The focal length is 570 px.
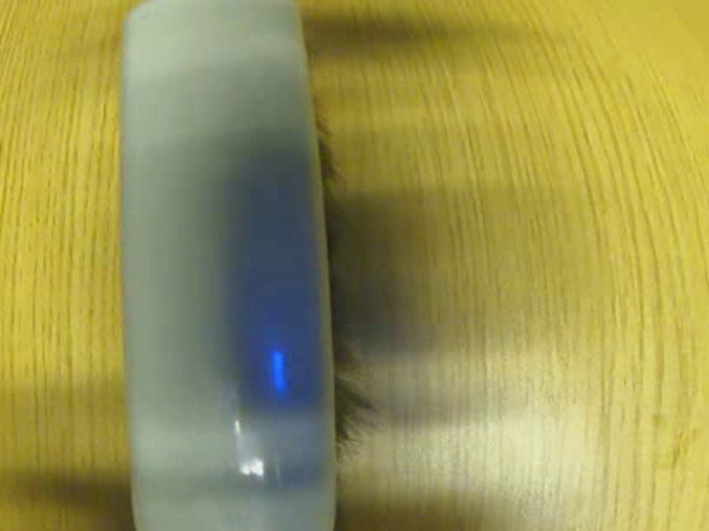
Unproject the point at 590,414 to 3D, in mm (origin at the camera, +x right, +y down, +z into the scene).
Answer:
(68, 42, 140)

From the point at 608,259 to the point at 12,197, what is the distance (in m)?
0.185

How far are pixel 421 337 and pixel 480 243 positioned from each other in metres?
0.033

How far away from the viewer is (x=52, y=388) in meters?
0.144

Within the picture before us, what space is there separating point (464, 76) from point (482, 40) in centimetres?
1.9

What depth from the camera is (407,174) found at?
154 millimetres

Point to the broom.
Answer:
[223, 297]

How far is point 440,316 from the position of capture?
0.478 ft

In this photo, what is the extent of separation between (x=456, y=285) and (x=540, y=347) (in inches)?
1.17

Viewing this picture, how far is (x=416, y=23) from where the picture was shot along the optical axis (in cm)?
16.7

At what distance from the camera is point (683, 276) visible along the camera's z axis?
0.149 metres

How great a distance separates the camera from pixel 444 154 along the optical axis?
0.511 feet

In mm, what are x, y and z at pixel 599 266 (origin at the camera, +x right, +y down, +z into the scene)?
(70, -3, 149)

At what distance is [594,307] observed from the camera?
0.146 m

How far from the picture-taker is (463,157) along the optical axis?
0.156 meters
